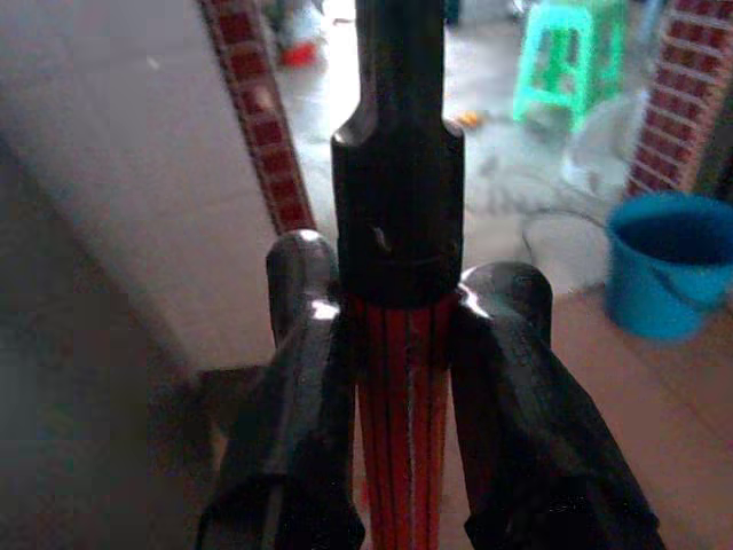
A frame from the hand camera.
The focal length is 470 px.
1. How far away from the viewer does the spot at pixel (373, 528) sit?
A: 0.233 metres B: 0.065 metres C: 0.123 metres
C
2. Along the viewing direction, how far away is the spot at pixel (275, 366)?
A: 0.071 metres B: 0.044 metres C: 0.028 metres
A
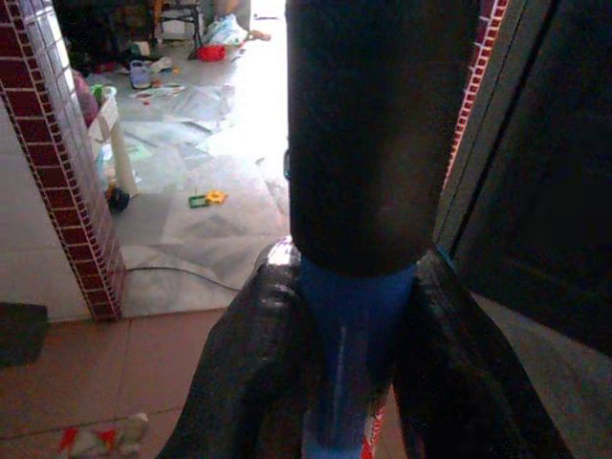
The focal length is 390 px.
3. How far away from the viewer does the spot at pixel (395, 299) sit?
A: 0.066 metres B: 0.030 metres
A
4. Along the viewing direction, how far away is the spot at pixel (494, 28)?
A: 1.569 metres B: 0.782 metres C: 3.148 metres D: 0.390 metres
B
